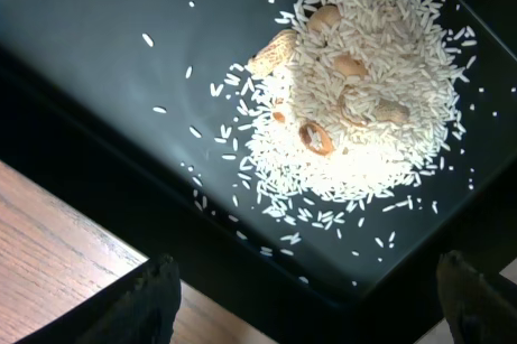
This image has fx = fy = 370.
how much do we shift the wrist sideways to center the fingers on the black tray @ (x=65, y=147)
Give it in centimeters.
Left: 11.3 cm

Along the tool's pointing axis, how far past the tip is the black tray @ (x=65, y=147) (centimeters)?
8.1 cm

